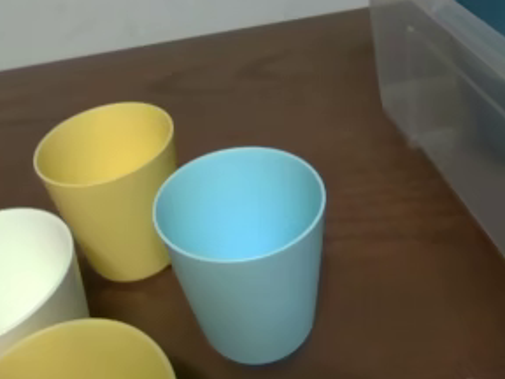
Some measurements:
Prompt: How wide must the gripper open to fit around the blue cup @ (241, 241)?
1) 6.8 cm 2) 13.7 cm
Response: 1) 6.8 cm

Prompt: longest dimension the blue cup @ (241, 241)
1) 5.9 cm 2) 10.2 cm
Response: 2) 10.2 cm

